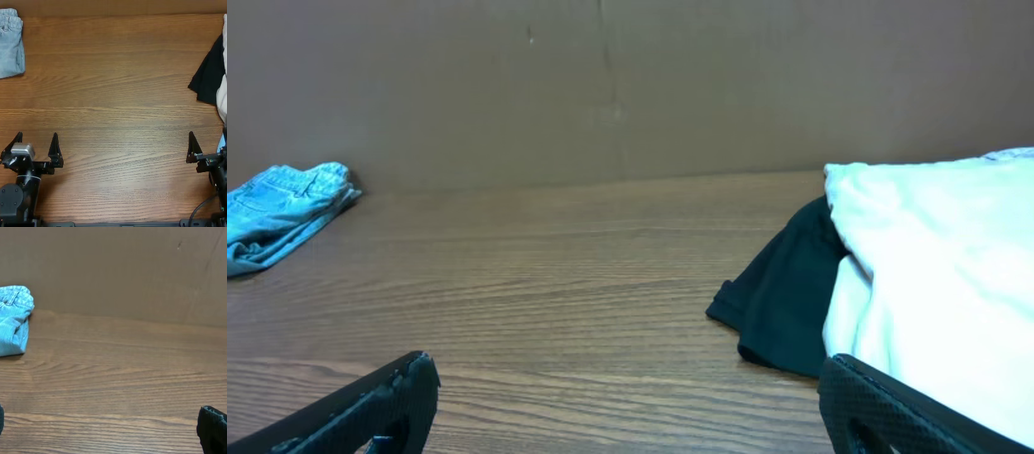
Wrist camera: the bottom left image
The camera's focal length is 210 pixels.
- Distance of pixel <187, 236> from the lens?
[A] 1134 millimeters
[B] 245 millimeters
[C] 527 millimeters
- C
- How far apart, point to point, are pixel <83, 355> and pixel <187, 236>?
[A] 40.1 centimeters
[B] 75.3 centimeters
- A
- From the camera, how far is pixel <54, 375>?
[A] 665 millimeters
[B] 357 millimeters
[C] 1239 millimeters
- B
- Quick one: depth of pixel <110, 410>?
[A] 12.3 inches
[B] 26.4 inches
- A
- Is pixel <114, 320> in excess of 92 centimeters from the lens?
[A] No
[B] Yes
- A
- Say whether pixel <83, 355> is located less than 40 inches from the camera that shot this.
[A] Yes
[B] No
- A
